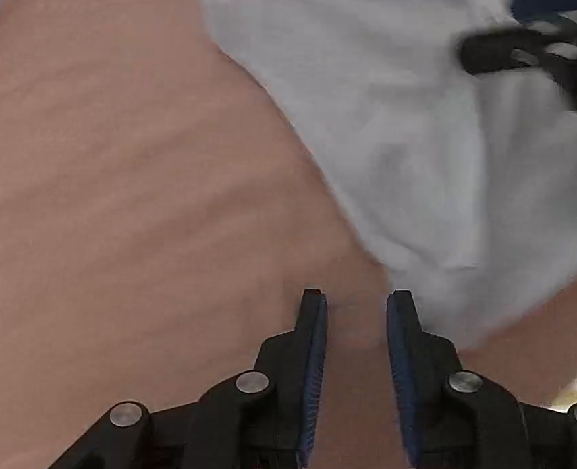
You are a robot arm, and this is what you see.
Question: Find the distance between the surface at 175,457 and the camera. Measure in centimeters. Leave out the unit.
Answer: 7.2

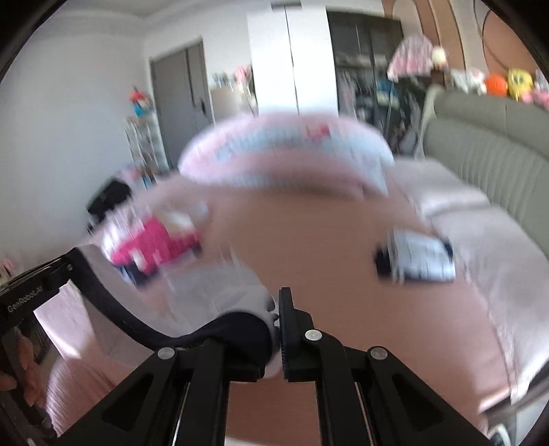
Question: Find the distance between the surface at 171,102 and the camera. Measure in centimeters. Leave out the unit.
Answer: 220.3

